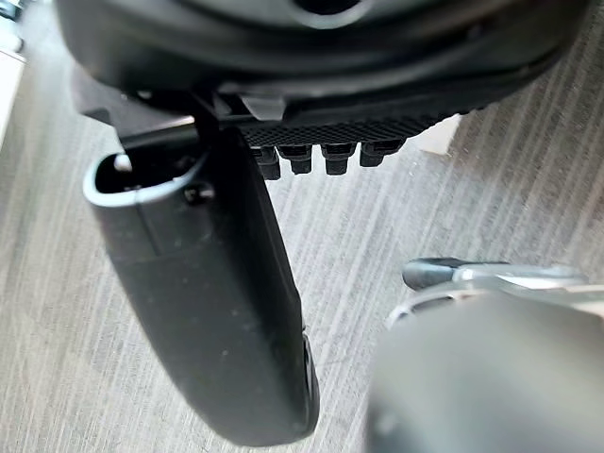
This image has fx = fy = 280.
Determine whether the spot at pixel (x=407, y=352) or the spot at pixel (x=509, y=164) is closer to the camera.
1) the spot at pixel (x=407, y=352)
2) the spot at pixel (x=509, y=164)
1)
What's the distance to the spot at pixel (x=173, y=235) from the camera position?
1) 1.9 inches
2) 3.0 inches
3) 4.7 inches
1)
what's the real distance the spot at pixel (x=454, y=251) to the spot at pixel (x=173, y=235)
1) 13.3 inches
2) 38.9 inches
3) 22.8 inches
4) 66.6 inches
3)
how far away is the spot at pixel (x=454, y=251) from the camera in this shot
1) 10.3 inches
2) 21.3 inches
2)
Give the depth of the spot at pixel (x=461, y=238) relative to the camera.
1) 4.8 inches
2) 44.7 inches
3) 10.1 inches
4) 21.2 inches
4)
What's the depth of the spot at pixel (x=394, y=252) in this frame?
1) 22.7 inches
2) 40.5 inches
1)
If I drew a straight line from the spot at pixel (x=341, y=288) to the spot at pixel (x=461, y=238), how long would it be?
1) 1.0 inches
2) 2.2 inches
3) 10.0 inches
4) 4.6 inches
3)
